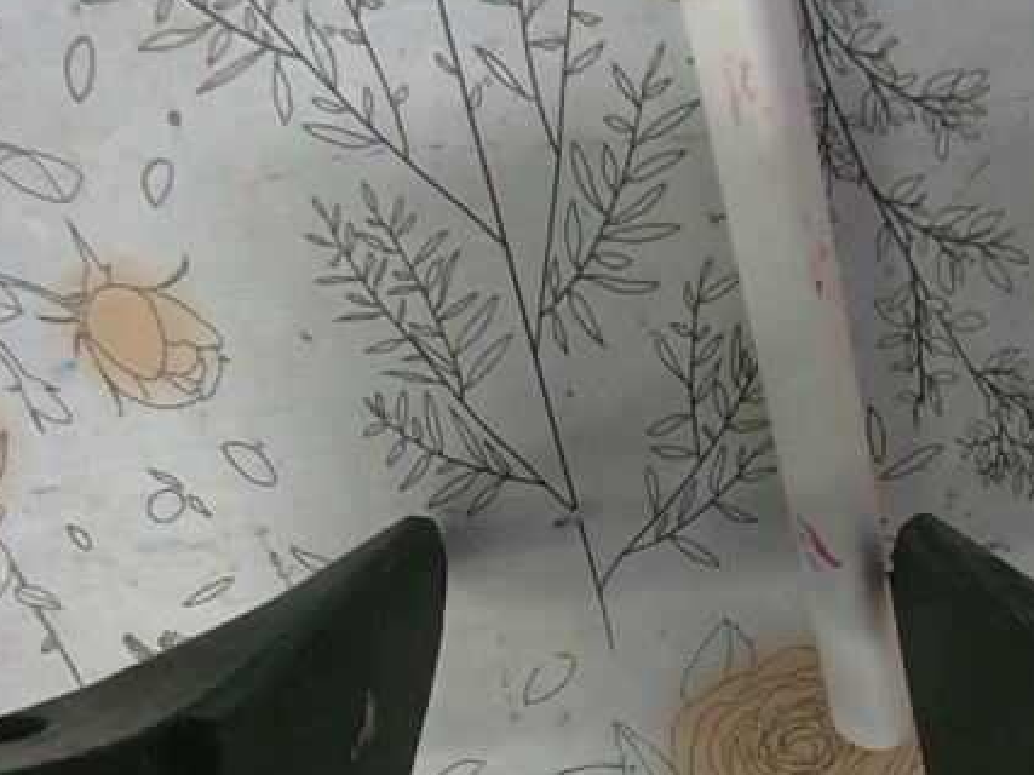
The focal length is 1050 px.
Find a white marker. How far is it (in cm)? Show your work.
Pixel: (788, 279)
Edge pixels: (748, 323), (843, 304)
Span in pixels = sqrt((843 - 748)^2 + (323 - 304)^2) = 97 px
Physical span ≈ 1.3 cm
Distance = focal length * physical span / span in pixels = 1050 * 1.3 / 97 = 14.1 cm
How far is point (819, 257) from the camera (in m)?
0.134
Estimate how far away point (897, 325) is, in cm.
14.8
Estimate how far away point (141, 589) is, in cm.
15.2
